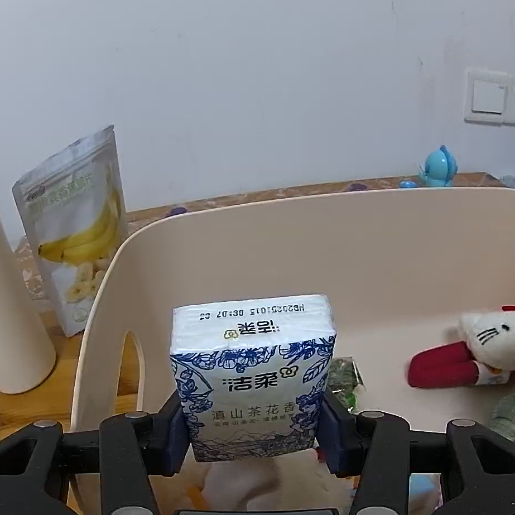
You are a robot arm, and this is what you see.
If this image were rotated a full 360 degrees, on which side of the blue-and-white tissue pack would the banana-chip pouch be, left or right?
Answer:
left
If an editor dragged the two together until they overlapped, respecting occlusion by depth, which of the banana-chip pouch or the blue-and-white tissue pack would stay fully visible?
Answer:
the blue-and-white tissue pack
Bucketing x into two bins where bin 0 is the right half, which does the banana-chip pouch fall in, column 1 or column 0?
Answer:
column 1
